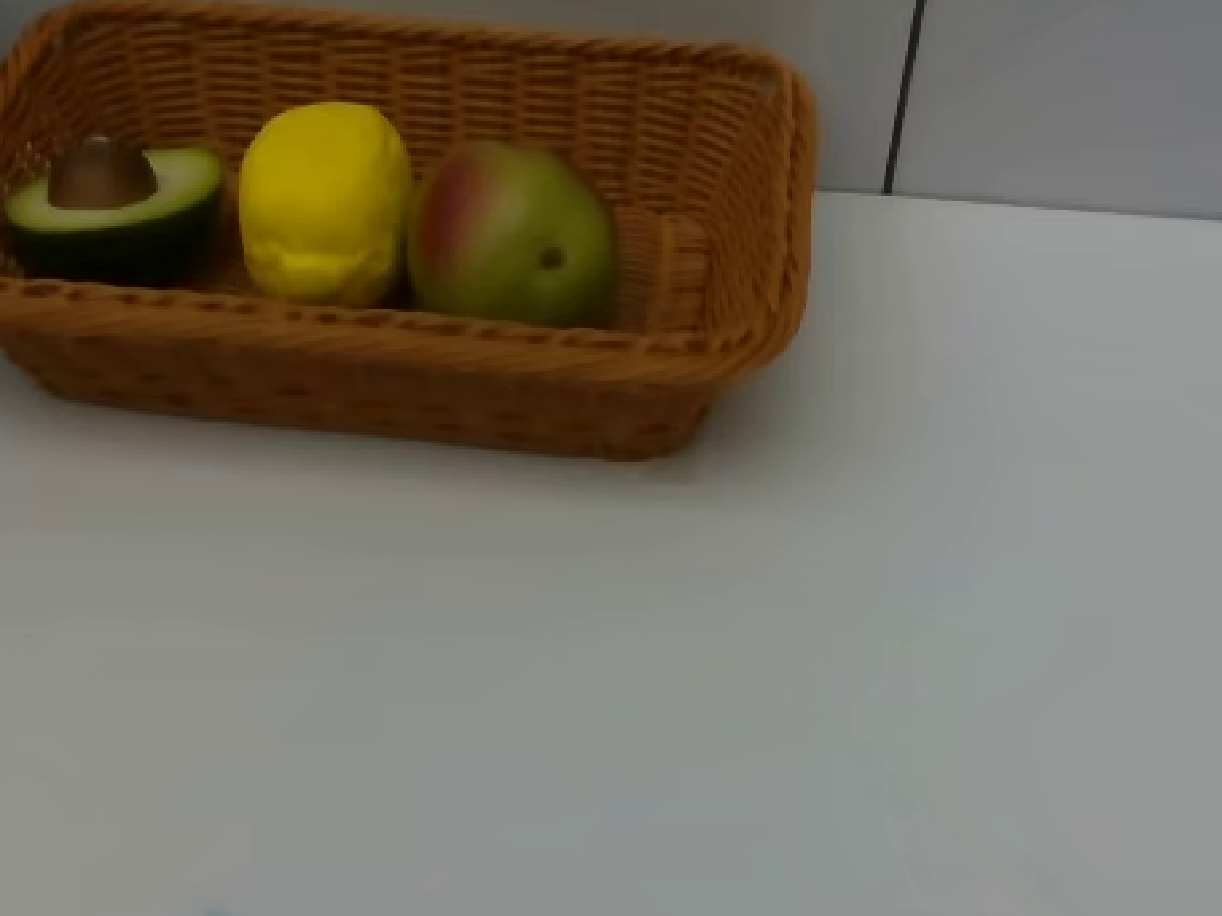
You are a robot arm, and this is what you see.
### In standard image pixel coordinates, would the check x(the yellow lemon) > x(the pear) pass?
no

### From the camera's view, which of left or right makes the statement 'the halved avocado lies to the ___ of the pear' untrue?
right

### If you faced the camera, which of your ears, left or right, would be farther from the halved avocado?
left

